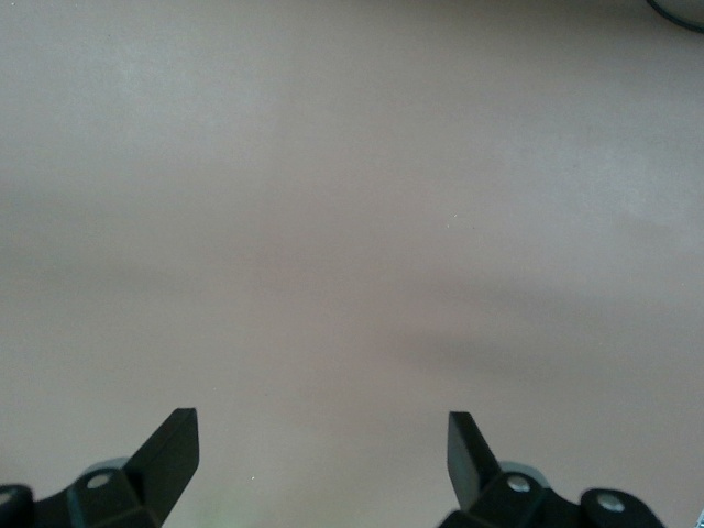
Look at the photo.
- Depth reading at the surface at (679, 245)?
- 0.569 m
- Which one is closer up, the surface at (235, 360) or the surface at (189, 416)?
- the surface at (189, 416)
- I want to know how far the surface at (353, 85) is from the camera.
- 0.526 m
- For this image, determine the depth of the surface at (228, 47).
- 0.516 m
